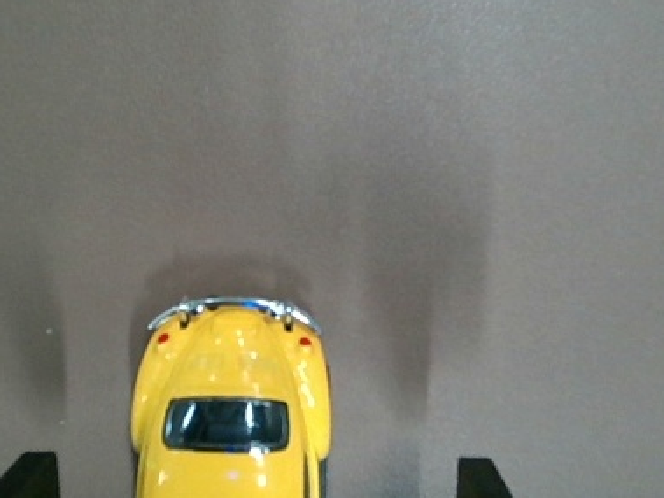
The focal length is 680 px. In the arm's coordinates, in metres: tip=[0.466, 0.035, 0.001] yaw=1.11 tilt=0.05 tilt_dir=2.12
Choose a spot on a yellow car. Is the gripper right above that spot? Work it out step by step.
Yellow car: pixel (230, 495)
Going straight down, the gripper lands at: (264, 472)
Offset right in the image: about -0.006 m
Offset up in the image: about 0.004 m
Image right, in the arm's axes = (cos(yaw), sin(yaw)) = (cos(1.11), sin(1.11)) = (0.445, 0.896)
Image up, in the arm's axes = (-sin(yaw), cos(yaw)) = (-0.896, 0.445)
Move = offset right * image right + offset up * image up = -0.006 * (0.445, 0.896) + 0.004 * (-0.896, 0.445) = (-0.006, -0.004) m
New position = tip + move = (0.466, 0.035) + (-0.006, -0.004) = (0.460, 0.031) m
Distance to move = sqrt((-0.006)^2 + (-0.004)^2) = 0.007 m
Lined up (within 0.02 m)? 0.007 < 0.02, so yes
